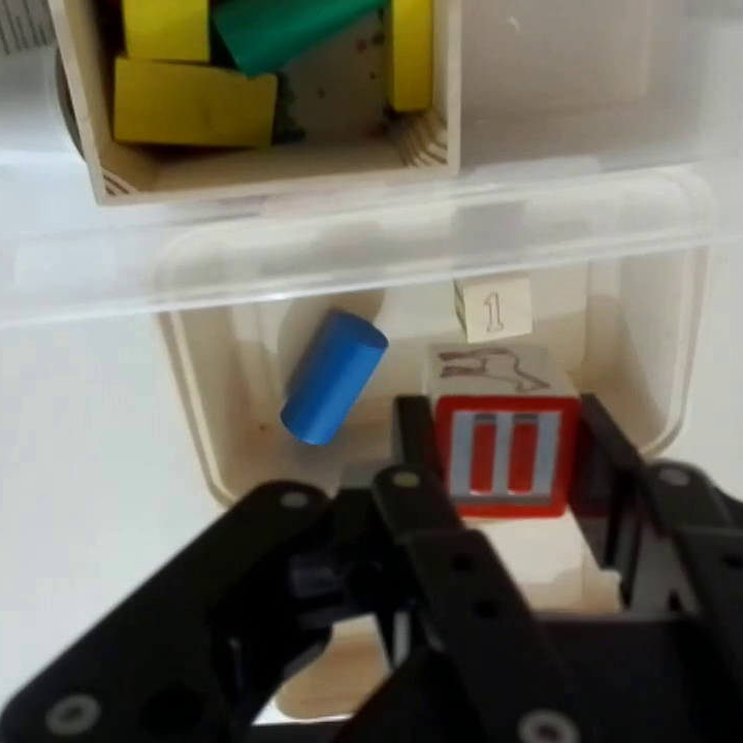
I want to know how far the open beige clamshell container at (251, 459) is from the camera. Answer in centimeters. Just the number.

39.1

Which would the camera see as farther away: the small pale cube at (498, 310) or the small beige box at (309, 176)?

small pale cube

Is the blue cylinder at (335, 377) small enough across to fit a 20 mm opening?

No

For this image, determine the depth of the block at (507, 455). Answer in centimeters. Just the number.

15.7

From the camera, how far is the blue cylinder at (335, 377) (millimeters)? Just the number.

370

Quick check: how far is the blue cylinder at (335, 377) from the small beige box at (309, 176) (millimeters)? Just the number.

118

